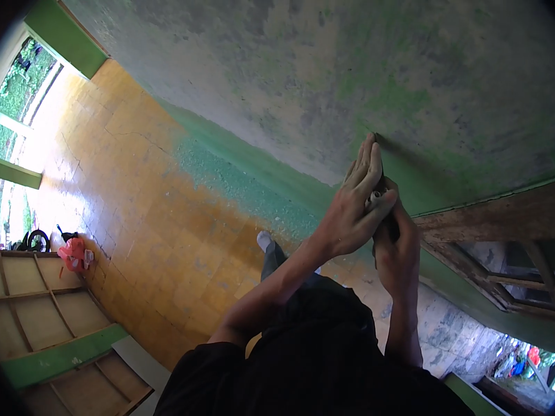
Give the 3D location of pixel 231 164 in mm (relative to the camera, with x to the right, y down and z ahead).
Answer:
(-353, -334, 1583)

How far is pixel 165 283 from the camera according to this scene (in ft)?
4.886

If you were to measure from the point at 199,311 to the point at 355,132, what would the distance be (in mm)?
1646

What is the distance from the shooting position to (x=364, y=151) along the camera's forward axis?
27.8cm

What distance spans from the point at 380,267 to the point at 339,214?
8.7 centimetres

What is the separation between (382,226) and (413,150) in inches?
4.58

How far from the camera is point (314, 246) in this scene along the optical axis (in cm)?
28.4

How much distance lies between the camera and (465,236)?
1.069 feet

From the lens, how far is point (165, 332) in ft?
4.580

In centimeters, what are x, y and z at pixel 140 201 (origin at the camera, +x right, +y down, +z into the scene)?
(-118.7, -5.5, 156.3)

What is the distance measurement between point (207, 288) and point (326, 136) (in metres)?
1.463

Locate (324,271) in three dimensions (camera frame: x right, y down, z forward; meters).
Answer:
(0.305, 0.415, 1.330)

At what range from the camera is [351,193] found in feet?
0.838

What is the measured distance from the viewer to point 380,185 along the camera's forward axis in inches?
10.22

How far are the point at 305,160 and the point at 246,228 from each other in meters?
1.015

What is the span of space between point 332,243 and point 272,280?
111 millimetres

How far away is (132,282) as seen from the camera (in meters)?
1.493

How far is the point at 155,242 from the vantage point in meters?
1.543
